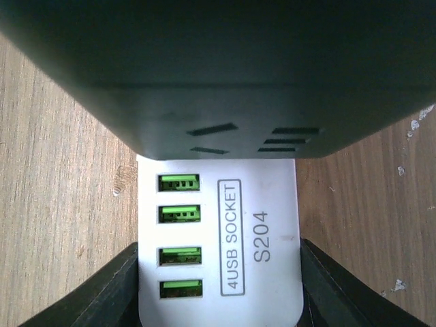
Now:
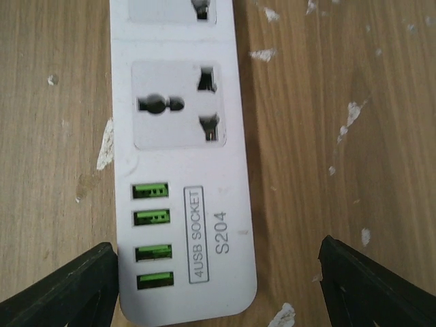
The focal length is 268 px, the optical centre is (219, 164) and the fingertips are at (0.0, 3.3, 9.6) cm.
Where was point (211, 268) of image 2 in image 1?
[248, 279]
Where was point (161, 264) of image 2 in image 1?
[188, 270]
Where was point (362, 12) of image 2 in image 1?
out of view
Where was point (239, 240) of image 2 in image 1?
[283, 246]
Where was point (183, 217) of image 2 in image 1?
[216, 215]
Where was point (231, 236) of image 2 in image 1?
[273, 241]
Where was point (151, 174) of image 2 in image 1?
[180, 164]
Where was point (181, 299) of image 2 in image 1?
[211, 314]
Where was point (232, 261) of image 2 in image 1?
[274, 271]
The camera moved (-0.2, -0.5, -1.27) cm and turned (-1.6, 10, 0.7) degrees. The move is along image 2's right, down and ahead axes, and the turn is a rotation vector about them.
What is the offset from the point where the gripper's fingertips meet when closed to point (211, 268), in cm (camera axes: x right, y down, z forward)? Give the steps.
Same point in image 1: (248, 279)
Lens distortion: small
Corrected for the turn = (248, 279) rotated by (1.6, -10, -0.7) degrees = (202, 270)
Shift in x = 202 - 211 = -9 px, too small to triangulate
Depth: about 9.6 cm
Right of the camera = (x - centre x) * depth / focal length = (211 - 219) * 9.6 / 268 = -0.3 cm
Down from the camera = (y - centre y) * depth / focal length = (268 - 164) * 9.6 / 268 = 3.7 cm
Offset = (right, down, depth) - fingertips = (-0.3, 3.7, 9.6) - (0.0, 3.3, 9.6) = (-0.3, 0.4, 0.0) cm
Between the fingers? yes
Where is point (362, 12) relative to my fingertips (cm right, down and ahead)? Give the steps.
Same point in image 1: out of view, so can't triangulate
Depth: about 15.5 cm
Right of the camera: about 8.4 cm
Down from the camera: about -8.9 cm
Offset = (right, down, depth) - fingertips = (8.4, -8.9, 15.5) - (0.0, 3.3, 9.6) = (8.4, -12.2, 5.9) cm
Between the fingers? no
